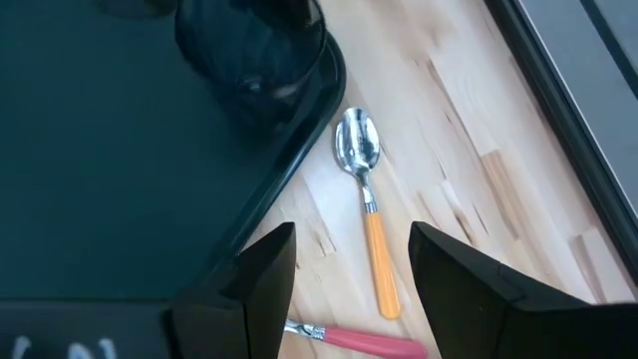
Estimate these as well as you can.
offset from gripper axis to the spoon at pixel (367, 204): right: 30 mm, down: 69 mm
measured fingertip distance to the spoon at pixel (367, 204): 191 mm
